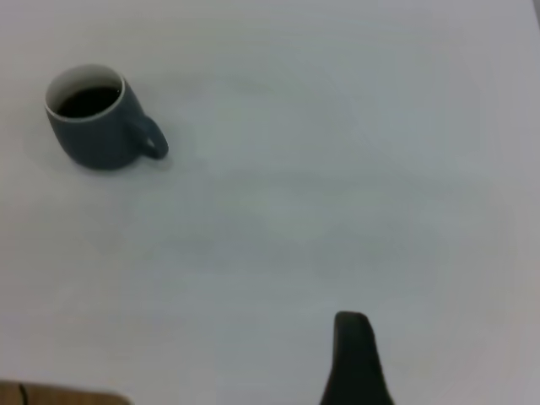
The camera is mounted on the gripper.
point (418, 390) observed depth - 17.8 in.
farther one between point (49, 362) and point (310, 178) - Point (310, 178).
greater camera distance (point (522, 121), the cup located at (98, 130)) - Point (522, 121).
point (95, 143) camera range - 20.6 in.
